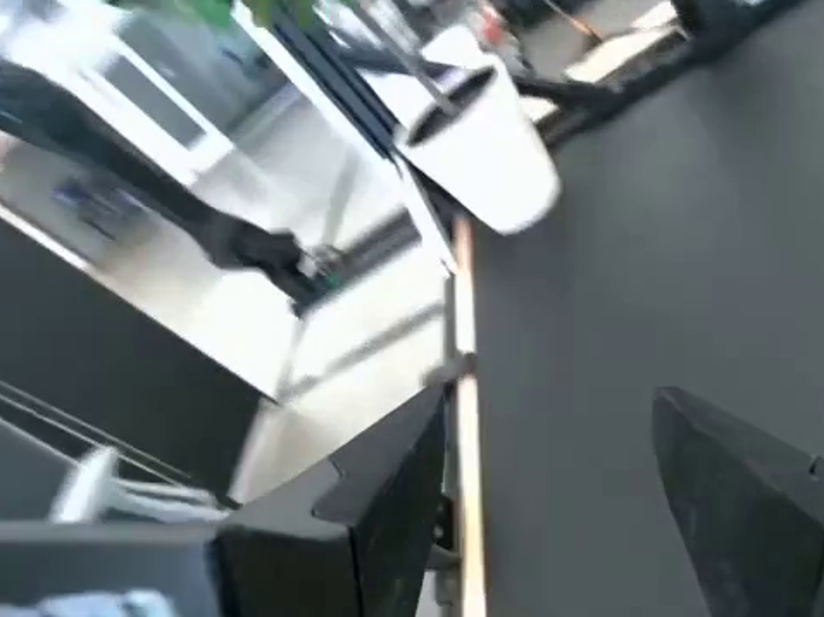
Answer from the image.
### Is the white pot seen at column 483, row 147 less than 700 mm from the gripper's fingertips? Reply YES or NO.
YES

